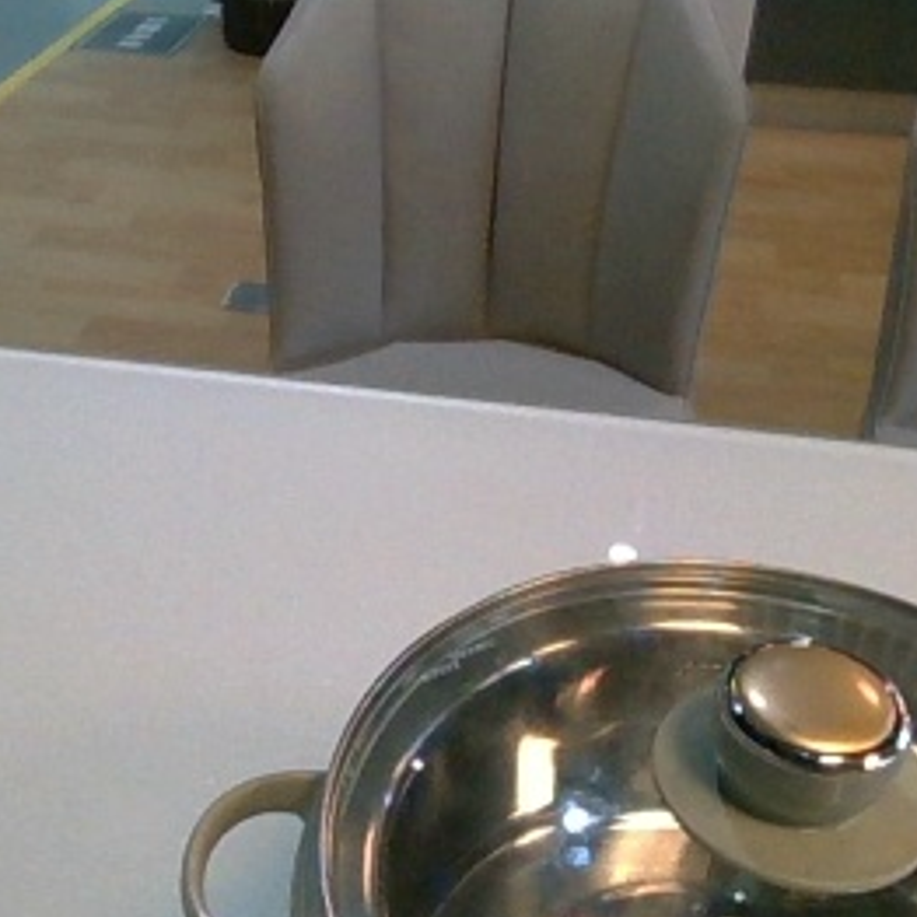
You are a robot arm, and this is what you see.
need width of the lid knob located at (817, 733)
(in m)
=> 0.044 meters
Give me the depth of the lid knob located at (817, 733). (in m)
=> 0.319 meters
